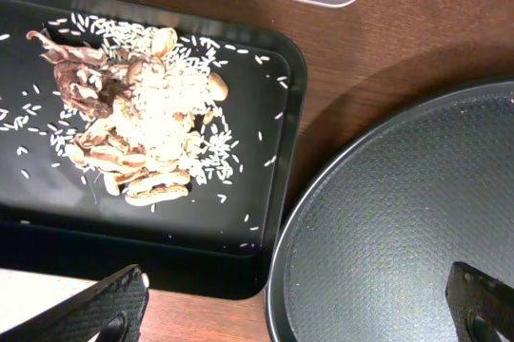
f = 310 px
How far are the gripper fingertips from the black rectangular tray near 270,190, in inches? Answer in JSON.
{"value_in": 5.9}
